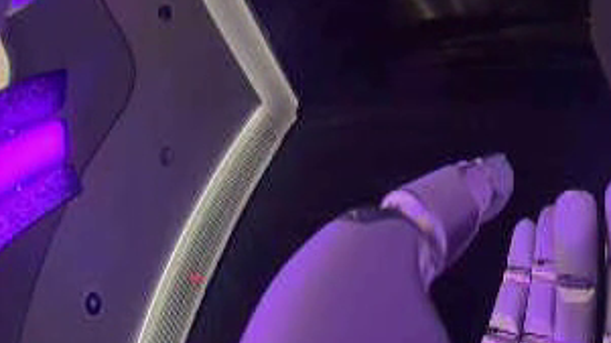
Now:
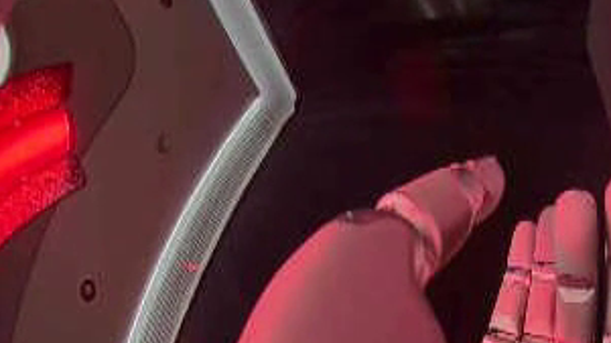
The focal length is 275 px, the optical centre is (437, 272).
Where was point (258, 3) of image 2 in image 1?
[257, 13]
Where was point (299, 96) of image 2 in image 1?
[301, 104]
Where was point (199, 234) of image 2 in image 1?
[204, 246]
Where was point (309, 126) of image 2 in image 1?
[311, 134]
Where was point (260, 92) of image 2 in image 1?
[262, 101]
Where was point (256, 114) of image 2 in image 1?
[258, 124]
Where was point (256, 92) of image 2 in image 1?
[258, 101]
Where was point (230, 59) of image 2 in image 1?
[230, 70]
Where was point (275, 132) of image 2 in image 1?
[277, 141]
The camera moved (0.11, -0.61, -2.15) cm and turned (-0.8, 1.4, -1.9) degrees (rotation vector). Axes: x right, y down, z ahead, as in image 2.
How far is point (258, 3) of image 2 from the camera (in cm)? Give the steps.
Same point in image 1: (257, 13)
Lens distortion: too large to triangulate
Estimated depth ≈ 120.4 cm
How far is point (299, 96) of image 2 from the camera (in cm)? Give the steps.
Same point in image 1: (301, 104)
Lens distortion: too large to triangulate
Estimated depth ≈ 156.2 cm
